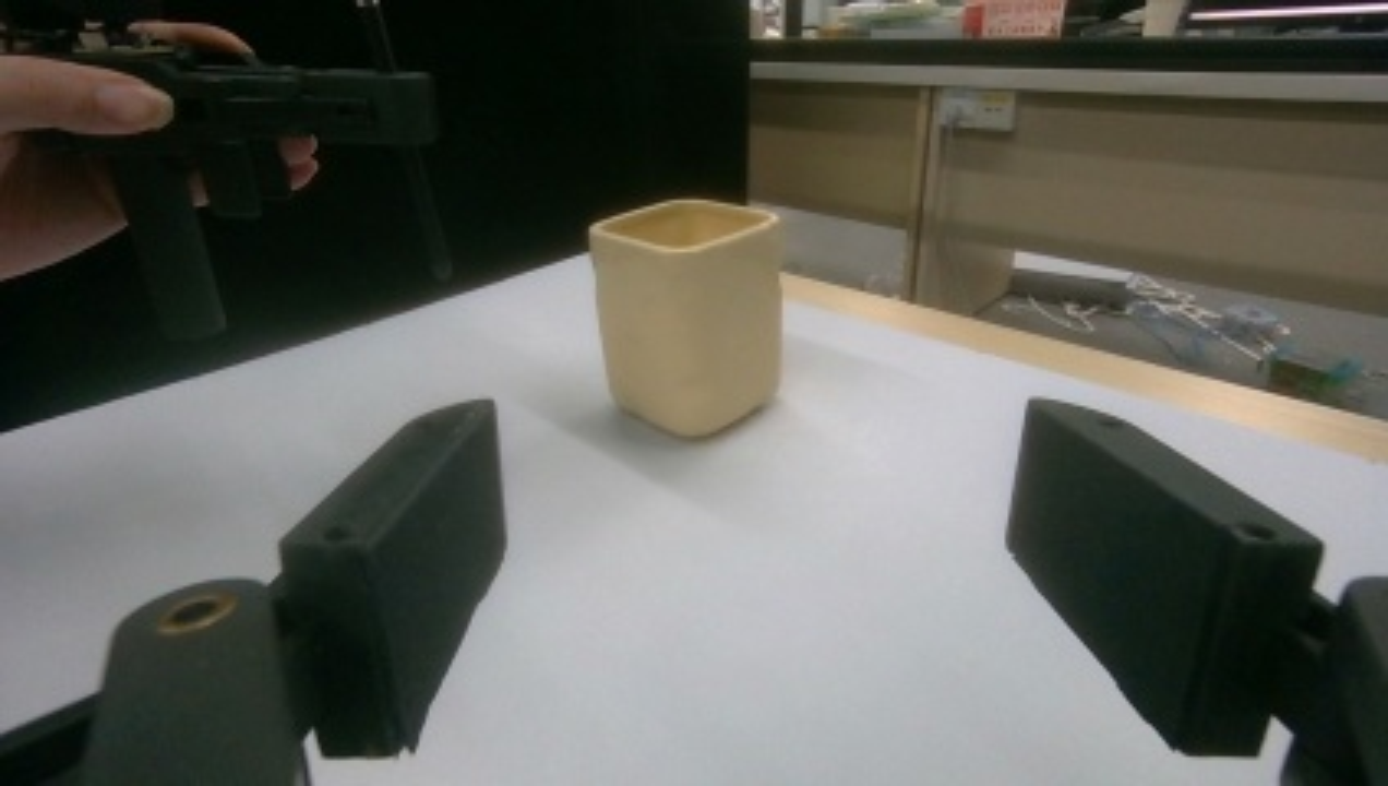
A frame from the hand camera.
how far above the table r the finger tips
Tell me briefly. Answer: The fingertips are 0.153 meters off the table.
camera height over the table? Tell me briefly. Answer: The lens's height over the table is 0.213 meters.
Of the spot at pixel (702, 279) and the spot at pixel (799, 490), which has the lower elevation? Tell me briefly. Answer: The one that's lower is the spot at pixel (799, 490).
